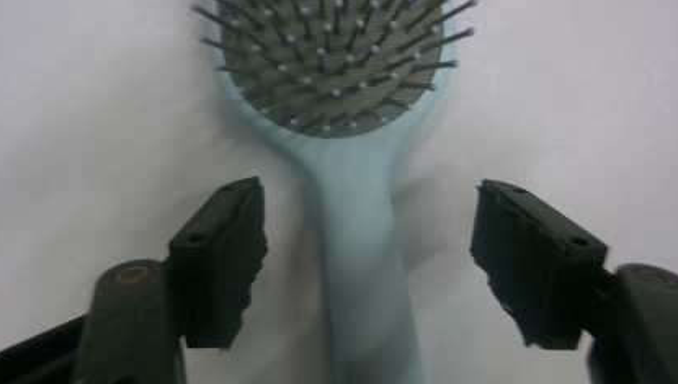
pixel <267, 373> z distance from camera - 4.9 inches.
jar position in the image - No jar visible.
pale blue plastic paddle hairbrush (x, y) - <348, 159>
